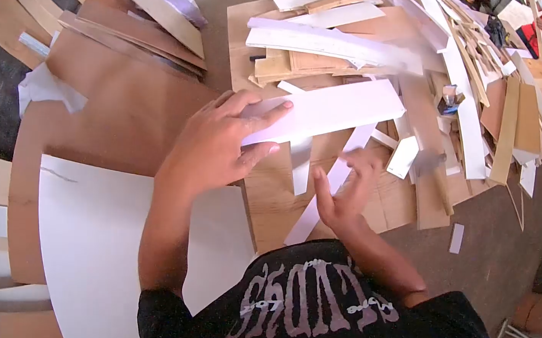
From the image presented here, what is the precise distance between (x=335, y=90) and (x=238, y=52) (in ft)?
2.33

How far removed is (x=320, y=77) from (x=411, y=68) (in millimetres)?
371

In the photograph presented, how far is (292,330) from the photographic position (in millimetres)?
255

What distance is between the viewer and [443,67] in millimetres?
708

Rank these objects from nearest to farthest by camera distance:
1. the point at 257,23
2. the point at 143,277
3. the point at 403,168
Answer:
1. the point at 143,277
2. the point at 403,168
3. the point at 257,23

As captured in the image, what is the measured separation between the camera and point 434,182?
65.1cm

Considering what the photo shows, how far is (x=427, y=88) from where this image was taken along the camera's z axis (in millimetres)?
719

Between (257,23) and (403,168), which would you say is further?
(257,23)

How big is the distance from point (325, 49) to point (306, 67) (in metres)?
0.11

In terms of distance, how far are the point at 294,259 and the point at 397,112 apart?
36.7cm

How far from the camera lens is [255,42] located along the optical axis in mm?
781

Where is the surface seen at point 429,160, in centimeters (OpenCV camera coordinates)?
(53.1, -2.3, 66.1)

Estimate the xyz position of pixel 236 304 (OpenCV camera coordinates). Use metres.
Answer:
(-0.066, 0.243, 0.366)

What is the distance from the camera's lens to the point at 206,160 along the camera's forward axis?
255mm

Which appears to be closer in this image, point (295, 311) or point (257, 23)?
point (295, 311)

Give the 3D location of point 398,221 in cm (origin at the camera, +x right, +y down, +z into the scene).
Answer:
(43.6, 18.8, 70.9)

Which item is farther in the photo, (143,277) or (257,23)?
(257,23)

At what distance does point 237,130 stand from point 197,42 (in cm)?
167.1

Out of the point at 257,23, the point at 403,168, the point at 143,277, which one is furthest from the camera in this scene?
the point at 257,23

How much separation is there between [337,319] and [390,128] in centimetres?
71.9

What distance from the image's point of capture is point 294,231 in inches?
27.13

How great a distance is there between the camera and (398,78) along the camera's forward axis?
2.523 feet

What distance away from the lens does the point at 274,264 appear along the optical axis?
497mm
